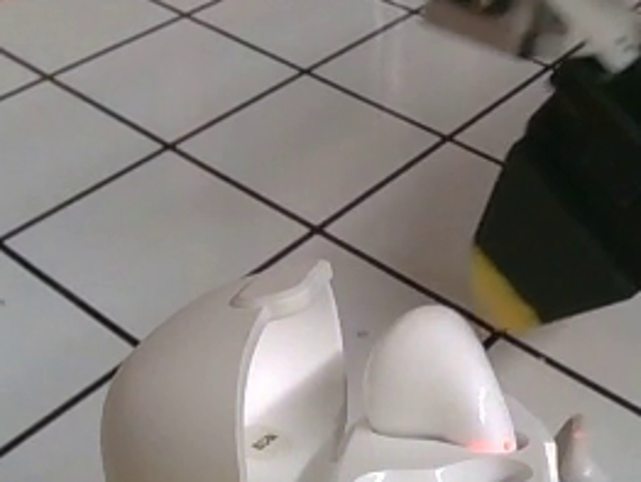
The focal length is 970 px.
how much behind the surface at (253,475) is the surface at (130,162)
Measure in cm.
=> 41.1 centimeters
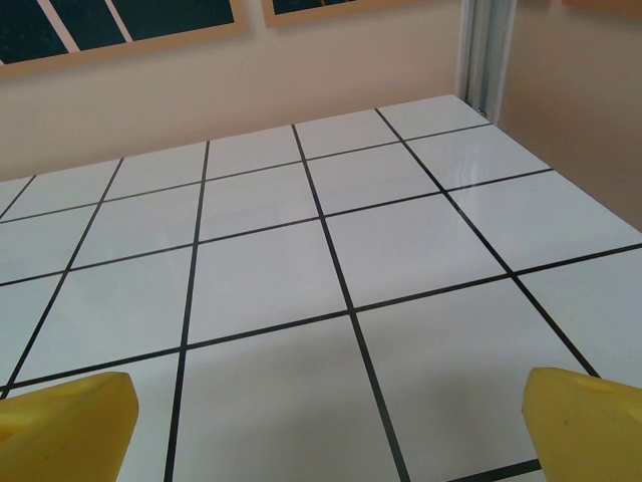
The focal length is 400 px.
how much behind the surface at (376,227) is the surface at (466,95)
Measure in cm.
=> 19.3 centimeters
